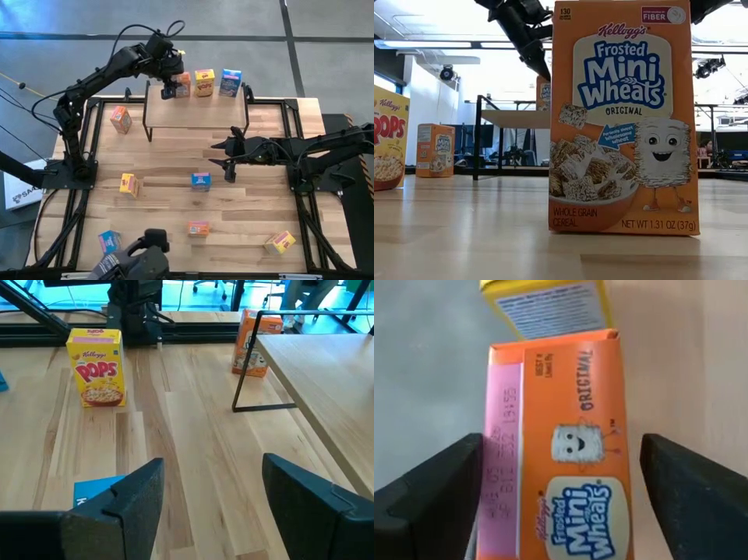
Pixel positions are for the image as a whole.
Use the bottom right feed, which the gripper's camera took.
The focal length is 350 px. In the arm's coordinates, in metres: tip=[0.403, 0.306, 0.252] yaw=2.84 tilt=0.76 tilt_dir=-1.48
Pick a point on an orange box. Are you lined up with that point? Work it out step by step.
Orange box: pixel (561, 462)
Going straight down, the gripper lands at: (568, 451)
Error right in the image: about 0.003 m
Error up in the image: about -0.006 m
Image right, in the arm's axes = (cos(yaw), sin(yaw)) = (cos(2.84), sin(2.84)) = (-0.955, 0.297)
Image up, in the arm's axes = (-sin(yaw), cos(yaw)) = (-0.297, -0.955)
Move = error right * image right + error up * image up = 0.003 * (-0.955, 0.297) + (-0.006) * (-0.297, -0.955) = (-0.001, 0.007) m
Goal = tip + move = (0.403, 0.306) + (-0.001, 0.007) = (0.402, 0.313) m
Length of the move = sqrt((-0.001)^2 + 0.007^2) = 0.007 m
Lined up (within 0.02 m)? 0.007 < 0.02, so yes
